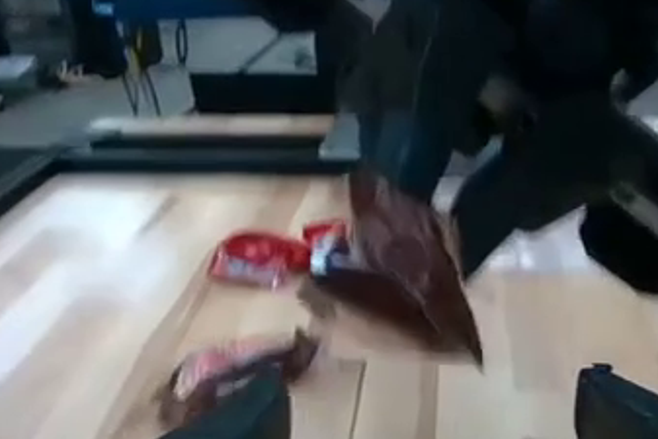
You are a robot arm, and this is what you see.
Query: Which side of the fingers is the dark brown candy at (219, 367) on, and how far over? (in millimeters) Reply in plain English.
Result: Roughly 97mm to the left.
Query: How much does the wrist need to advance for the fingertips to be even with the dark brown candy at (219, 367)? (in millimeters) Reply in plain English.
Result: Approximately 210mm.
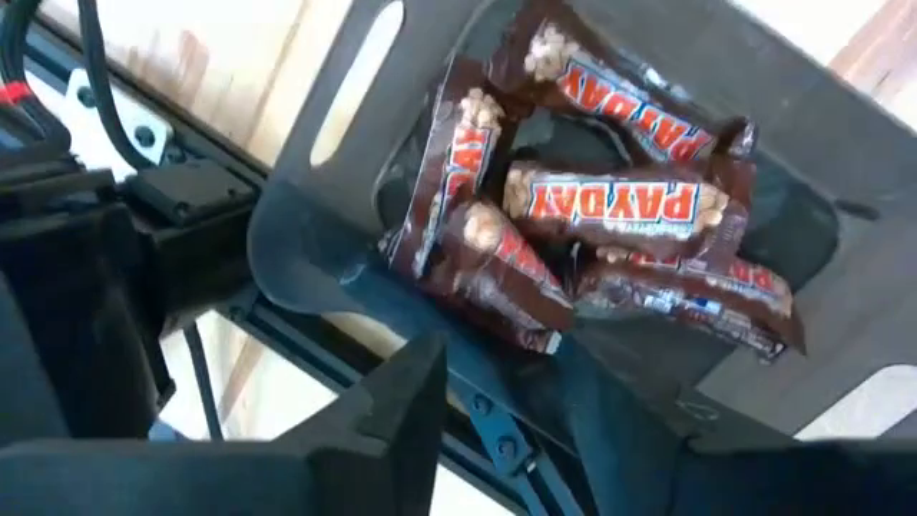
Query: Which side of the fingers is the brown candy at (555, 65) on, and how far over? (in millimeters) Reply in plain English.
Result: Roughly 19mm to the right.
Query: How much does the wrist need to advance for the fingertips to be even with the brown candy at (555, 65)? (in millimeters) Reply in plain English.
Result: Approximately 64mm.
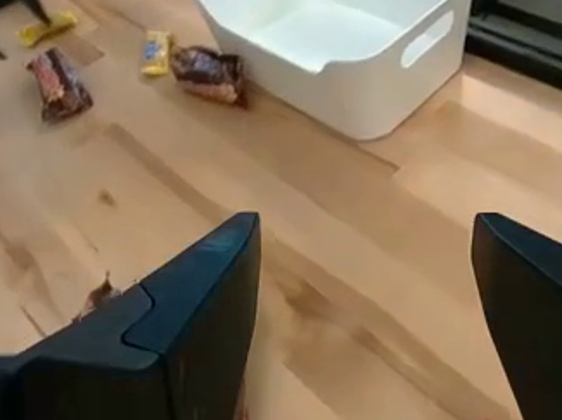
Query: Which side of the fingers is the brown candy at (204, 70) on, and how far over? (in millimeters) Reply in plain English.
Result: Roughly 110mm to the left.
Query: How much does the wrist need to advance for the fingertips to be even with the white bin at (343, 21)? (in millimeters) Reply in plain English.
Result: Approximately 413mm.
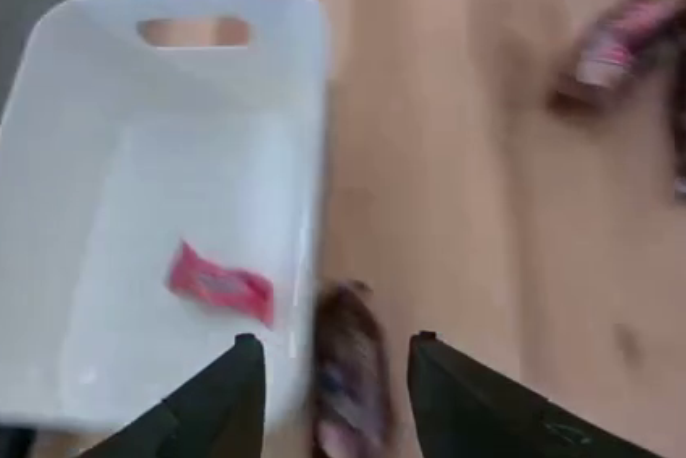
Query: Which side of the fingers is the red candy bar on, and how far over? (in millimeters) Reply in plain English.
Result: Roughly 41mm to the left.
Query: How much does the wrist need to advance for the fingertips to be even with the white rectangular plastic bin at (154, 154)? (in millimeters) Reply in plain English.
Result: Approximately 207mm.
